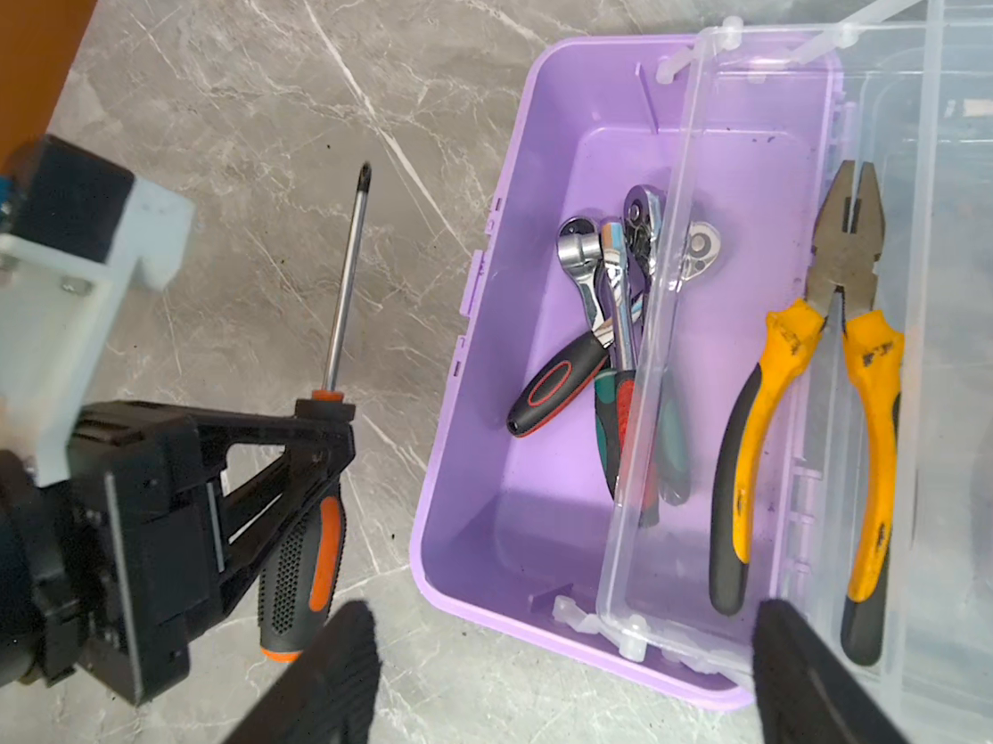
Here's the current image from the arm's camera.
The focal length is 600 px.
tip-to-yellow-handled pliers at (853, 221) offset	Right: 4.5 in, up: 0.2 in, forward: 6.0 in.
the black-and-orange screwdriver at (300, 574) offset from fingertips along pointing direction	4.0 in.
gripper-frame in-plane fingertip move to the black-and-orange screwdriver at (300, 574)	Left: 4.0 in, down: 4.4 in.
